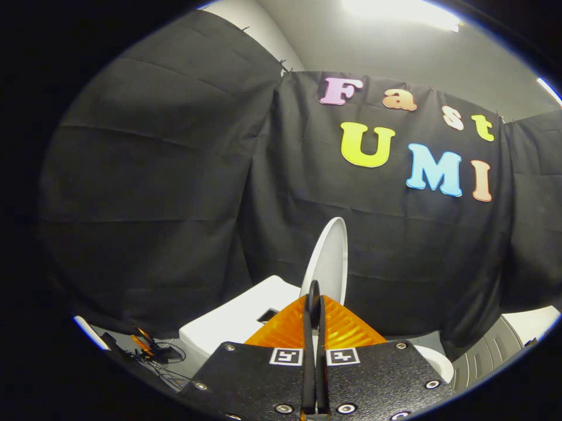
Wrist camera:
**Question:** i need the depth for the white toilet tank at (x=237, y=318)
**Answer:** 29.4 cm

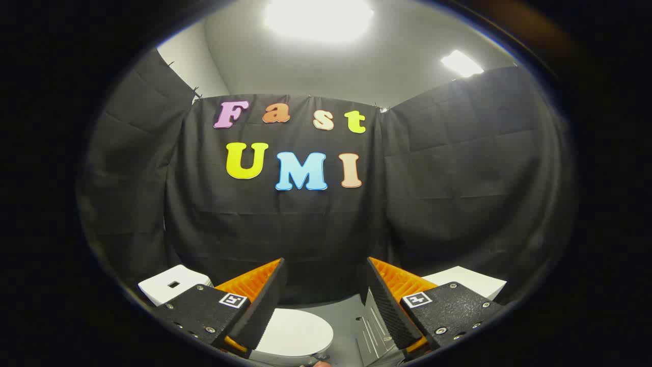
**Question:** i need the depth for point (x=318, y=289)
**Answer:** 109.6 cm

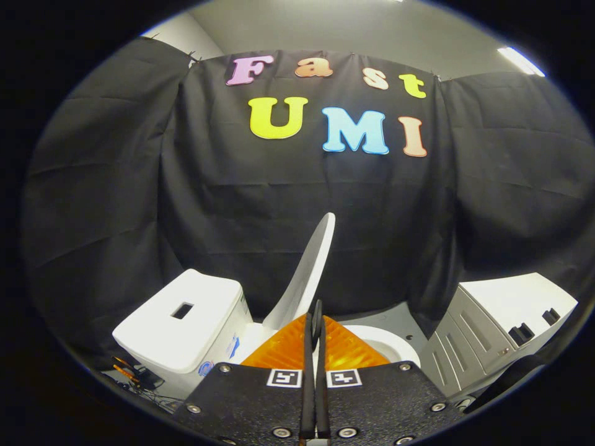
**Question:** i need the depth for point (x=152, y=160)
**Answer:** 83.7 cm

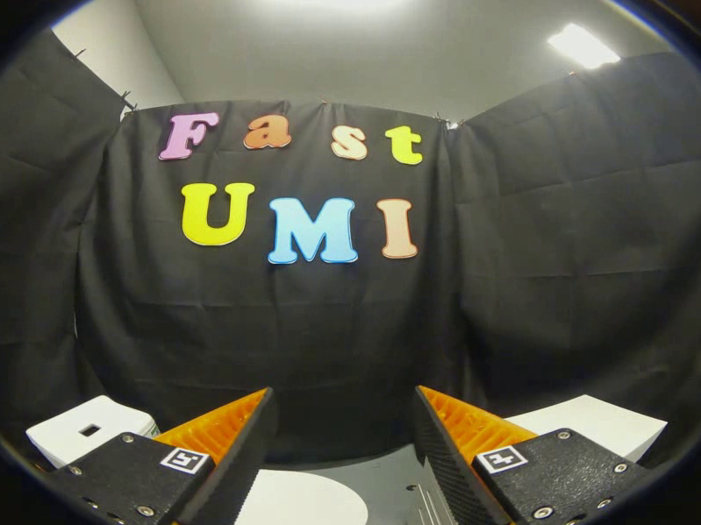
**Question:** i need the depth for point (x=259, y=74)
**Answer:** 240.9 cm

